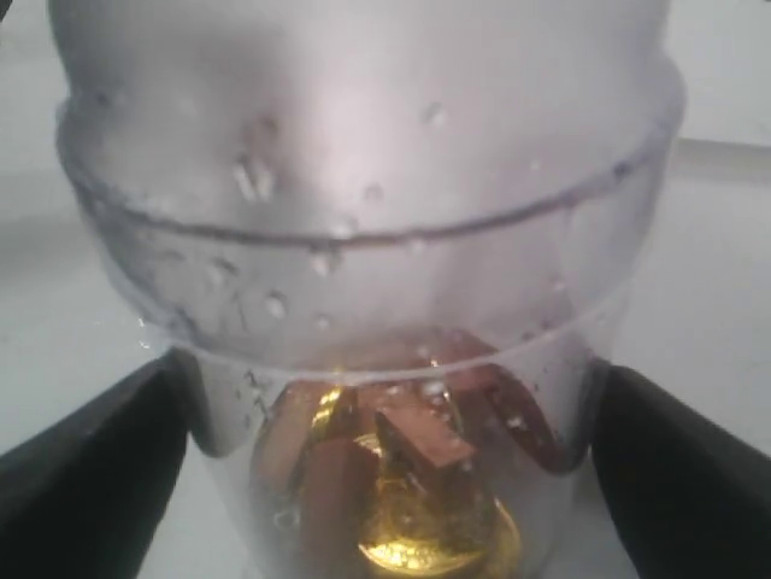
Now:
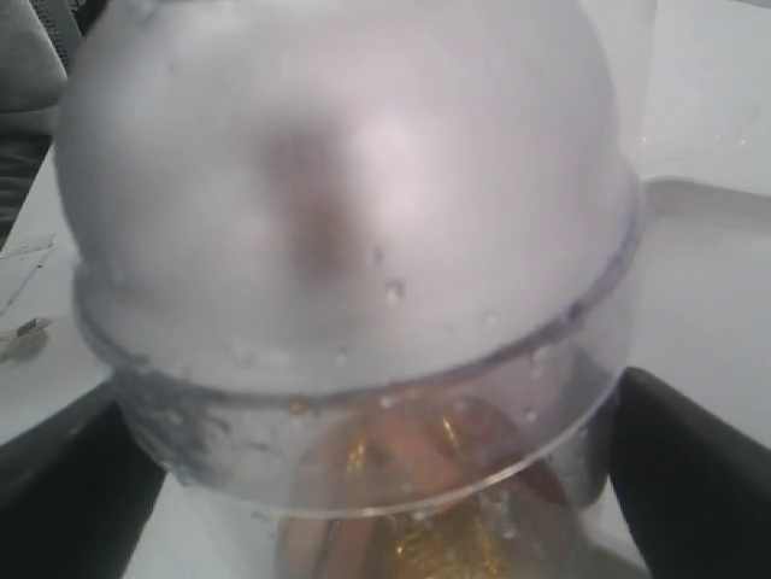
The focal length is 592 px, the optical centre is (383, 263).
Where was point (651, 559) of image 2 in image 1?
on the gripper
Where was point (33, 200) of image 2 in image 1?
out of view
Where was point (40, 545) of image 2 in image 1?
on the gripper
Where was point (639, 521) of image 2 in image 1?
on the gripper
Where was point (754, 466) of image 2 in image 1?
on the gripper
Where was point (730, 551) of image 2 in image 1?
on the gripper
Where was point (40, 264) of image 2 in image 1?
out of view
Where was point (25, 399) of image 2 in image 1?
out of view
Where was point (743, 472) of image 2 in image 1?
on the gripper
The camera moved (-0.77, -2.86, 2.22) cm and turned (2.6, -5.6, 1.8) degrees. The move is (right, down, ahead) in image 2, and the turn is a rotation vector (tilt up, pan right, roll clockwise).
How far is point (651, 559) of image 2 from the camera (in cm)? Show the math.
Match in image 1: it moves with the camera, so can't triangulate
Estimated depth ≈ 10.3 cm
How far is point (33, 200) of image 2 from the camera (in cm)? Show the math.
Match in image 1: out of view, so can't triangulate
Estimated depth ≈ 33.4 cm
